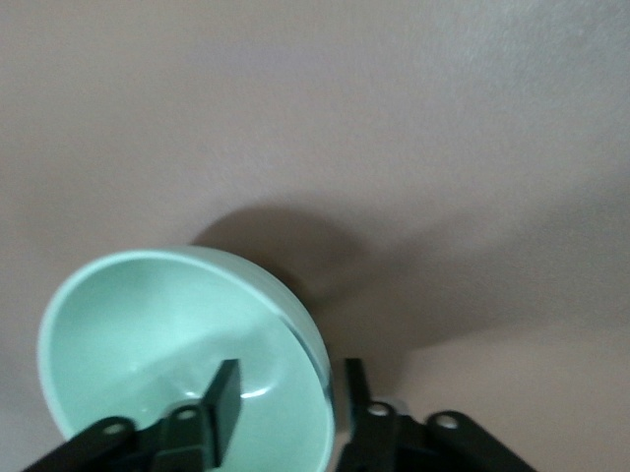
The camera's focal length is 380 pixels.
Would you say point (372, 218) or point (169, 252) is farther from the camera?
point (372, 218)
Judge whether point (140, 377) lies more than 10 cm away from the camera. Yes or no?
yes
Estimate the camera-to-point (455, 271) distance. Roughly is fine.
approx. 17 cm
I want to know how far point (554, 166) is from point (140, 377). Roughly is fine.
approx. 21 cm
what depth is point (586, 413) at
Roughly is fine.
approx. 17 cm
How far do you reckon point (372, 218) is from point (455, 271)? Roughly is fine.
approx. 4 cm
